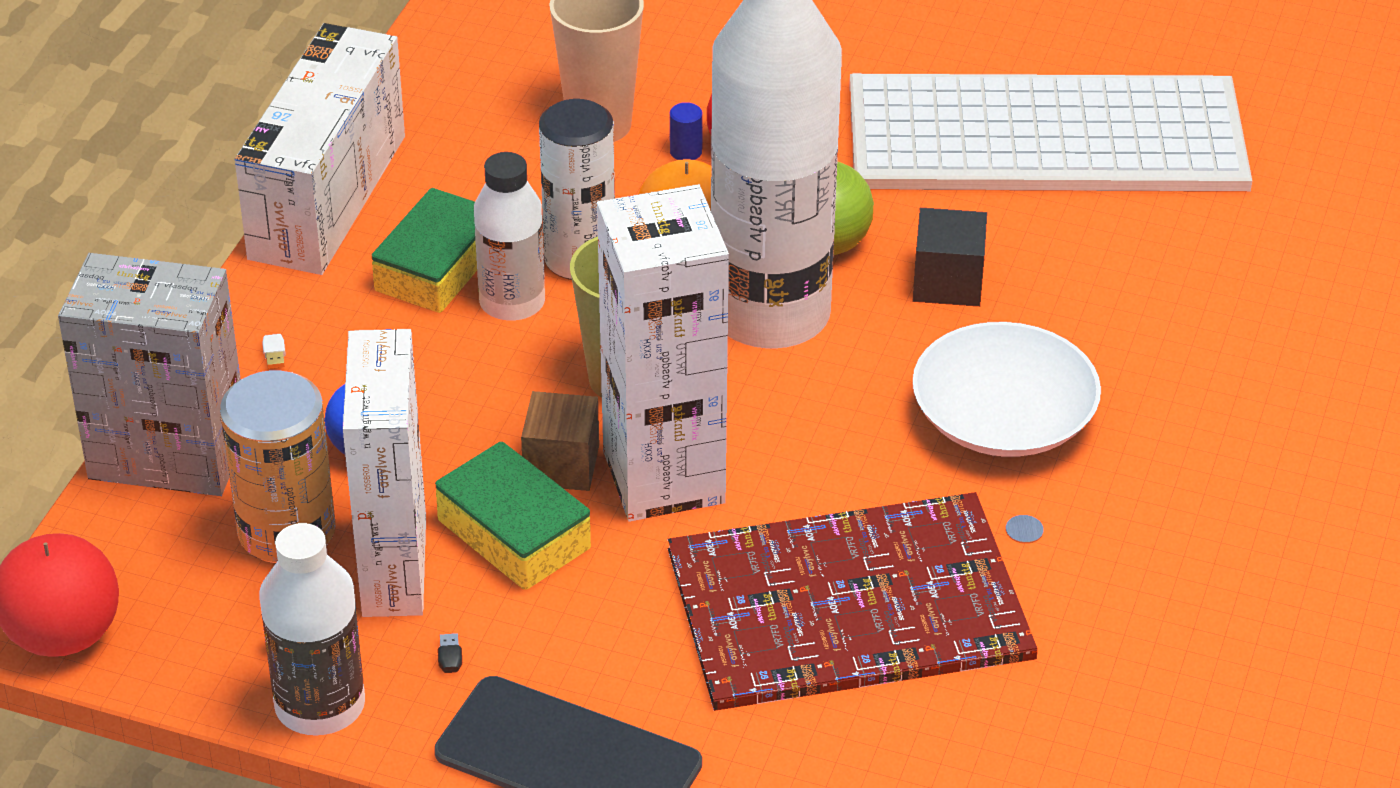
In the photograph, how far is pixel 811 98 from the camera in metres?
2.101

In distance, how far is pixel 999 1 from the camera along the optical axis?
8.384 ft

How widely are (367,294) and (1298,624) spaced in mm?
715

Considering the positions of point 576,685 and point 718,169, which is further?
point 718,169

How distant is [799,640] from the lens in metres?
2.028

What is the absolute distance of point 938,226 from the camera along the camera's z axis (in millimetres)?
2271

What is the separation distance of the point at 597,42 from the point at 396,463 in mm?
501

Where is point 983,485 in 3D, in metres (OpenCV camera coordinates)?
(0.195, 0.063, 2.147)

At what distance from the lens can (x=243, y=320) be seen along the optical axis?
7.440 feet

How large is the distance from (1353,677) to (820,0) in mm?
804

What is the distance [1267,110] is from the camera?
8.043 ft

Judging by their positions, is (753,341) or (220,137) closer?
(753,341)

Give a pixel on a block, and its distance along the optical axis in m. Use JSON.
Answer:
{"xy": [950, 256], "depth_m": 2.251}

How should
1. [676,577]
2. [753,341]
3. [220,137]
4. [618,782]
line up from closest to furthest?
1. [618,782]
2. [676,577]
3. [753,341]
4. [220,137]

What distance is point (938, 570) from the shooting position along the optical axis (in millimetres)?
2074

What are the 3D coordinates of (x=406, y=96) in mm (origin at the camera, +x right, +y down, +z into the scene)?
(-231, -234, 2461)

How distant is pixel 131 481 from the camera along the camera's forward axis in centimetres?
214.1

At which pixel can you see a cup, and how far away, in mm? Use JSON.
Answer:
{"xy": [599, 53], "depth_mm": 2347}

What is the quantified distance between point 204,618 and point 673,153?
0.569m
